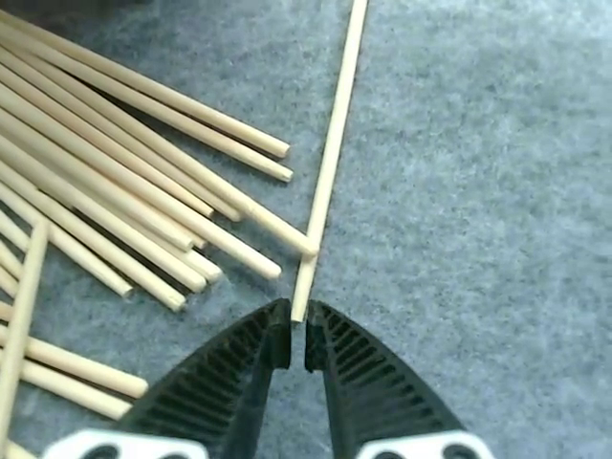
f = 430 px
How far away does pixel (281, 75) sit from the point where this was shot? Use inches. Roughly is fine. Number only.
7

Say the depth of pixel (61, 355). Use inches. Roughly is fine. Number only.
6

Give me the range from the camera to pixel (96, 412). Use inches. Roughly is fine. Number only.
6

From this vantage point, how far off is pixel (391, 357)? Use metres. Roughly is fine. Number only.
0.10

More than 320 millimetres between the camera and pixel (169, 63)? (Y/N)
N

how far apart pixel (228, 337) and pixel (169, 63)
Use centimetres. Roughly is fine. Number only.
12

